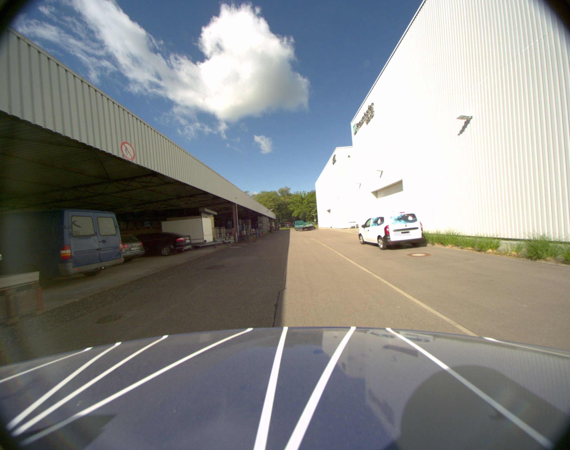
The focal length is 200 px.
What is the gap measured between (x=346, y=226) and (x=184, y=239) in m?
28.5

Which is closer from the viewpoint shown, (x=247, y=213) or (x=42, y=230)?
(x=42, y=230)

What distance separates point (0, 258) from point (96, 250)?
1957 mm

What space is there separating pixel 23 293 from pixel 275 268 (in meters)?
5.94

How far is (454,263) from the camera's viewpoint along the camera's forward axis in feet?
21.9

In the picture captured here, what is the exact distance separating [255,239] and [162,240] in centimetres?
1339

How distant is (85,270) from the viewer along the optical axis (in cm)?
604

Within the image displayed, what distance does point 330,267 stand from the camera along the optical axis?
25.1 ft

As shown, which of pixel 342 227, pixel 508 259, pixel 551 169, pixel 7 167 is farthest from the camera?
pixel 342 227

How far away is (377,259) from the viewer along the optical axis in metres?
8.39

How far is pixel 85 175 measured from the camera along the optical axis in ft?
35.9

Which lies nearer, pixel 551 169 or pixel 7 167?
pixel 551 169

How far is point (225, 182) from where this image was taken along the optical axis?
1665 centimetres

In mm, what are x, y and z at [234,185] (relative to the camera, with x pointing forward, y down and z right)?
(19029, -3908, -4950)

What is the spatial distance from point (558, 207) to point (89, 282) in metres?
16.3

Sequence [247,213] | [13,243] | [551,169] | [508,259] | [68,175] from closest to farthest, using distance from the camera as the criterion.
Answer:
1. [13,243]
2. [508,259]
3. [551,169]
4. [68,175]
5. [247,213]

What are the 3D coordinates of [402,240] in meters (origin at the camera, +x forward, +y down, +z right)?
(8.95, 0.59, 5.21)

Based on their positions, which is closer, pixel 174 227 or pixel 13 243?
pixel 13 243

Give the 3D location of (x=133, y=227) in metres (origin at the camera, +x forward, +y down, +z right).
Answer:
(18.35, 0.02, -13.98)

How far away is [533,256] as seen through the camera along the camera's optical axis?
544 centimetres

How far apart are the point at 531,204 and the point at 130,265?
1764cm

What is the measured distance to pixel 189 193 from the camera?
1932cm

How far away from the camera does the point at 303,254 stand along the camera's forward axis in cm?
1115
